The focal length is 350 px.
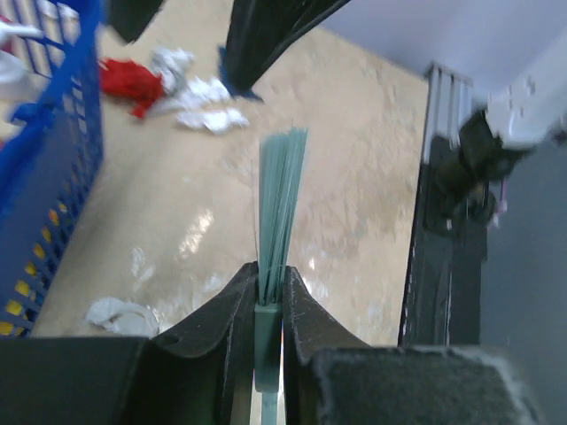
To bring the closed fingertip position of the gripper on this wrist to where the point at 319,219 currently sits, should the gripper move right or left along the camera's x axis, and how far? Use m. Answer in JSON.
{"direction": "right", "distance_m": 0.050}

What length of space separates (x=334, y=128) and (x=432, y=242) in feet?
0.765

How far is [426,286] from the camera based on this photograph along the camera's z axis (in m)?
0.477

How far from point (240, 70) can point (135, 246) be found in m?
0.316

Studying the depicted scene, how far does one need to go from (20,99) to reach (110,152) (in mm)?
150

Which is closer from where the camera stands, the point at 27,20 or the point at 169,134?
the point at 27,20

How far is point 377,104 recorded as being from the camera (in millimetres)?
619

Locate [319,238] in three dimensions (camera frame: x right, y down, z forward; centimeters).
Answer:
(4.0, 3.1, 46.4)

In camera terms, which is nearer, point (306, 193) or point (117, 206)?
point (117, 206)

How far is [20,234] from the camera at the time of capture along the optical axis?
239 mm

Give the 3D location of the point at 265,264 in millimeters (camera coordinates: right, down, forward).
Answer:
(-9, 18, 124)

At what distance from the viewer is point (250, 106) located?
1.725 ft

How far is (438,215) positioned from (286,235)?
46.9 centimetres

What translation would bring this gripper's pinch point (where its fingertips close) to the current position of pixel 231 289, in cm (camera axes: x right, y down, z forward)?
(-1.0, -0.1, -3.7)

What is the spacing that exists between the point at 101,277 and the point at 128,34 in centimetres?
28.8

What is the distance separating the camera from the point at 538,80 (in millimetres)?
376

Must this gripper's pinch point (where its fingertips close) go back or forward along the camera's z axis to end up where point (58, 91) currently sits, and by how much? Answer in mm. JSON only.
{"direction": "forward", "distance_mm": 73}

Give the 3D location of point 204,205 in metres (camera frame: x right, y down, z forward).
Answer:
(-0.107, -0.012, 0.435)

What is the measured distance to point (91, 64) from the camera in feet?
0.933

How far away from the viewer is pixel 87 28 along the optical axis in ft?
0.823

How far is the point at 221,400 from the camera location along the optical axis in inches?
2.60

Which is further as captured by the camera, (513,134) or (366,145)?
(366,145)

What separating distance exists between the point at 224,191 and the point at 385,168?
265mm

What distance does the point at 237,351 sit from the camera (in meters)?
0.086

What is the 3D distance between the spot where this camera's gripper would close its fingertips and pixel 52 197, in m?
0.234

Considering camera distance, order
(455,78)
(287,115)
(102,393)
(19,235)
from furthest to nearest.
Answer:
(455,78) > (287,115) > (19,235) > (102,393)

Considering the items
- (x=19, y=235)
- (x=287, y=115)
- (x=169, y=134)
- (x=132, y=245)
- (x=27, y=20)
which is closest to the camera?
(x=19, y=235)
